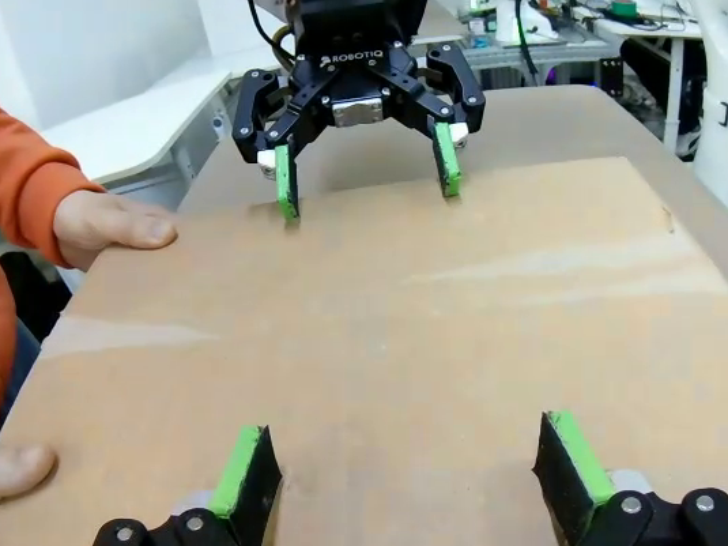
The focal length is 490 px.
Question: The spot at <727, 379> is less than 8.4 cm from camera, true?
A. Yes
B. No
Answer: B

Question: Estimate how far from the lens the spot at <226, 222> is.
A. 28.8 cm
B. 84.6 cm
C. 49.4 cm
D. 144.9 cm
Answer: A

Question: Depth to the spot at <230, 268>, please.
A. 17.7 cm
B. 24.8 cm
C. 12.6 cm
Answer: B

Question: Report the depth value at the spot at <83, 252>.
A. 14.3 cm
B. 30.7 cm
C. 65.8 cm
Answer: B

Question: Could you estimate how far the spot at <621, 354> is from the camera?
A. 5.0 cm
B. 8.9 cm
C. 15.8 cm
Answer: C

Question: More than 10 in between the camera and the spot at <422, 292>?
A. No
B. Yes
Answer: A

